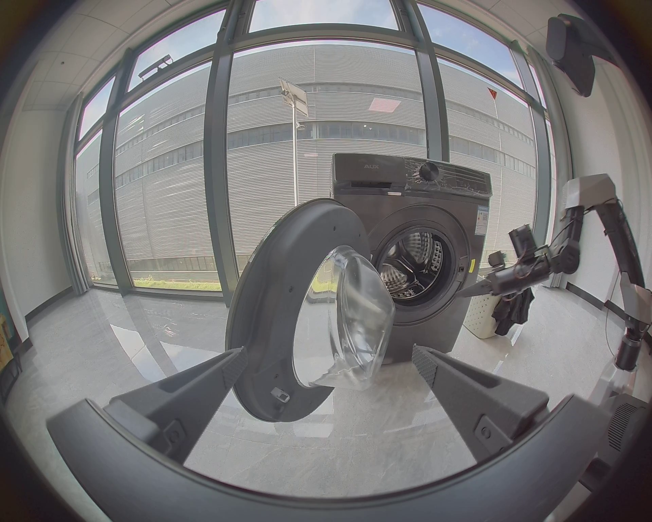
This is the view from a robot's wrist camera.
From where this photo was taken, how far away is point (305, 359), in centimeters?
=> 23.5 centimeters
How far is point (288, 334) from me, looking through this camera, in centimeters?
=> 21.2 centimeters
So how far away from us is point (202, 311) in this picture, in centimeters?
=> 109.7 centimeters
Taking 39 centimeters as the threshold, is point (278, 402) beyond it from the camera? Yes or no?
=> no
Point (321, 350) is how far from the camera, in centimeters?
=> 23.9 centimeters
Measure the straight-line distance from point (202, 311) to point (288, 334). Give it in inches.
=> 49.2 inches
